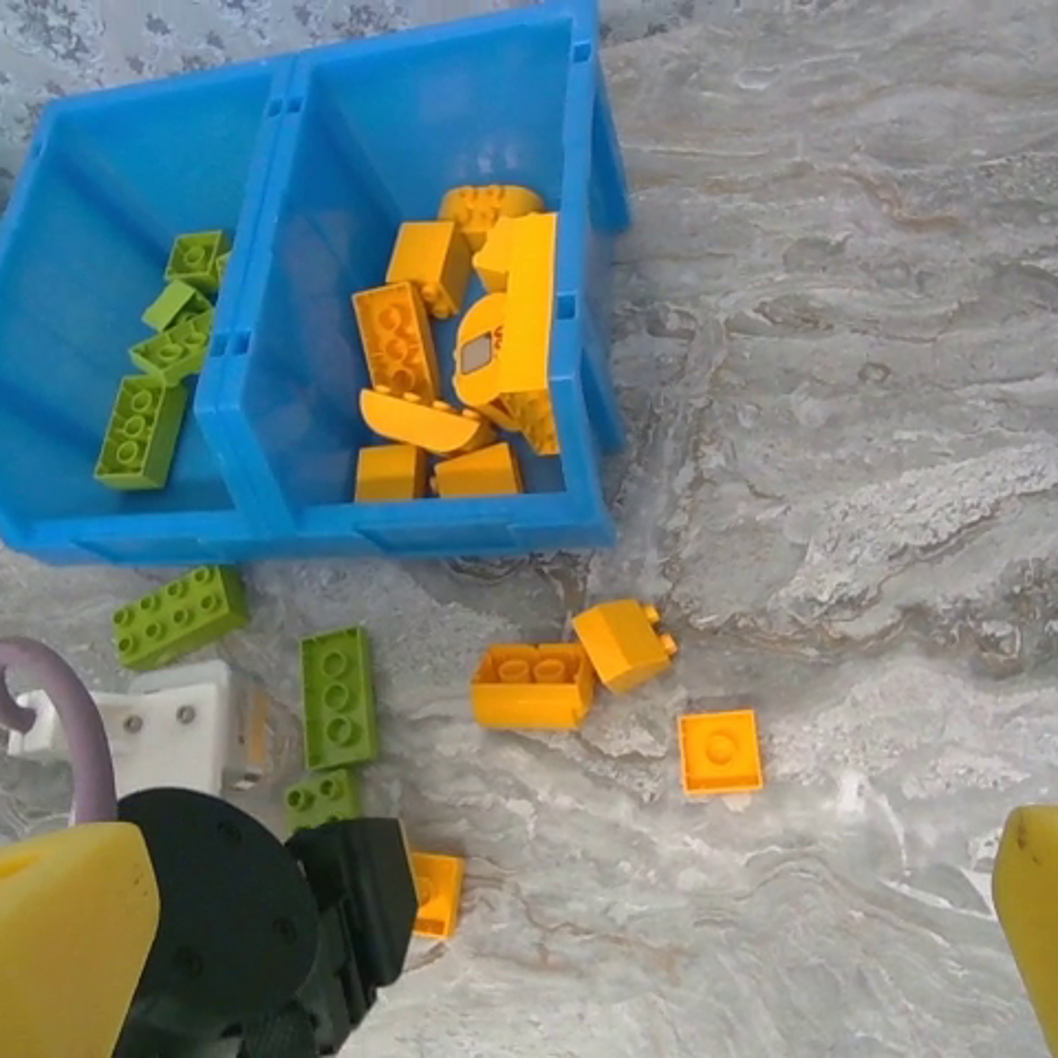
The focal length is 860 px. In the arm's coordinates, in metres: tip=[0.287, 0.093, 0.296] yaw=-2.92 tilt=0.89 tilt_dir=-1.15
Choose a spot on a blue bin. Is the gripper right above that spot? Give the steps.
Blue bin: pixel (305, 153)
Going straight down, the gripper lands at: (749, 899)
Offset right in the image ≈ -0.166 m
Offset up in the image ≈ 0.328 m
Image right, in the arm's axes = (cos(yaw), sin(yaw)) = (cos(-2.92), sin(-2.92)) = (-0.976, -0.220)
Image up, in the arm's axes = (-sin(yaw), cos(yaw)) = (0.220, -0.976)
Move = offset right × image right + offset up × image up = -0.166 × (-0.976, -0.220) + 0.328 × (0.220, -0.976) = (0.234, -0.284) m
Target = tip + move = (0.287, 0.093) + (0.234, -0.284) = (0.521, -0.191) m
Distance to move = √(0.234² + (-0.284)²) = 0.368 m
Lined up (within 0.02 m)? 0.368 ≥ 0.02, so no
